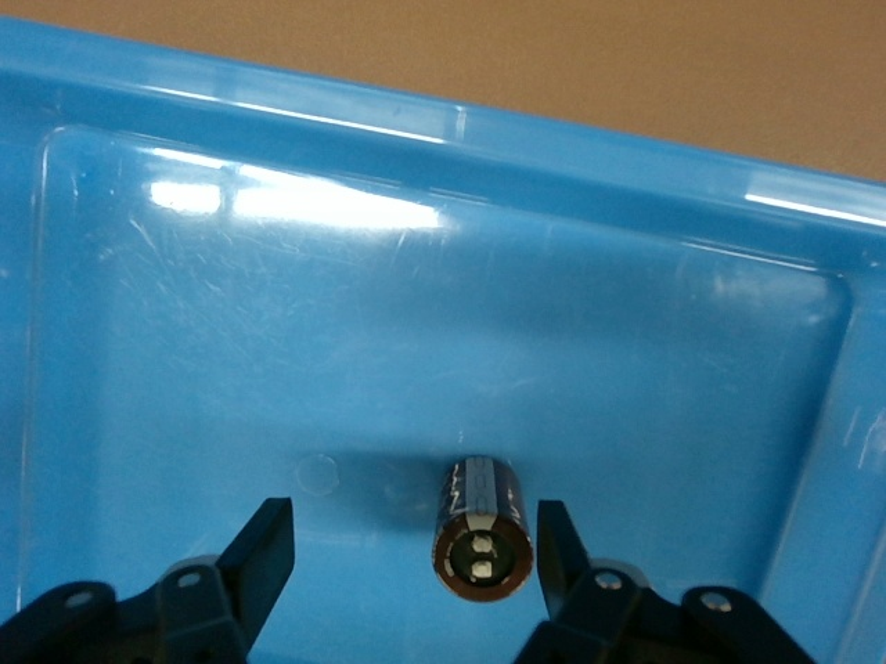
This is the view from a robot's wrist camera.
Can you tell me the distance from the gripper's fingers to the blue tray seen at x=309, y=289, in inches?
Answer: ~3.6 in
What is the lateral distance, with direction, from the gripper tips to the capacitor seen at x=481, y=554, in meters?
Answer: 0.020 m right
